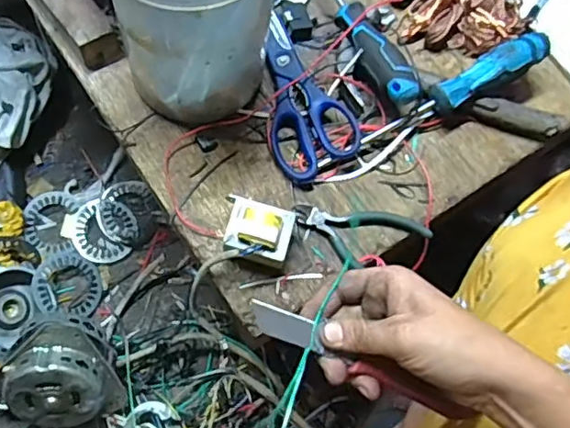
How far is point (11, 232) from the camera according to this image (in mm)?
760

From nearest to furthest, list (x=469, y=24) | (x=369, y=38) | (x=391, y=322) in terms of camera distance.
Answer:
1. (x=391, y=322)
2. (x=369, y=38)
3. (x=469, y=24)

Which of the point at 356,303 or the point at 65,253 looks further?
the point at 65,253

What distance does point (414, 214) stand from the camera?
526 mm

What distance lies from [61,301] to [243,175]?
15.51 inches

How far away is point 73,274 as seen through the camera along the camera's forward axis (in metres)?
0.792

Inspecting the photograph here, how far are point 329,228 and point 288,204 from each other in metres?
0.042

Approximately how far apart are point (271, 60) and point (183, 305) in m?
0.388

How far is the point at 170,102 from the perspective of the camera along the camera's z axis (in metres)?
0.494

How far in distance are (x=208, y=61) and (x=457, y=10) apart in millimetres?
268

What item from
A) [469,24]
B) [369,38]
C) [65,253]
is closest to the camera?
[369,38]

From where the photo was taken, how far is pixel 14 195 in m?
0.791

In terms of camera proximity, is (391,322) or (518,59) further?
(518,59)

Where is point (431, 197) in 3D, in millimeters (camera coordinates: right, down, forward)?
(125, -15, 528)

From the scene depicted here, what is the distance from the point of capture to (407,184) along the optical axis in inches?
21.03

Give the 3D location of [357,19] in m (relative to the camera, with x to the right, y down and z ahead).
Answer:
(0.064, -0.179, 0.534)

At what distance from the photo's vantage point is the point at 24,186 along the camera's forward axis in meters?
0.831

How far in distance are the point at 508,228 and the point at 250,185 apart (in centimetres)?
21.3

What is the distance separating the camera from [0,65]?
760 mm

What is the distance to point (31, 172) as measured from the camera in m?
0.837

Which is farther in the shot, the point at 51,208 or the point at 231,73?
the point at 51,208

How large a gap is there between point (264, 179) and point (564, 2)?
14.82 inches

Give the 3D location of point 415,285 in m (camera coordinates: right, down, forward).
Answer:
(0.079, 0.043, 0.378)
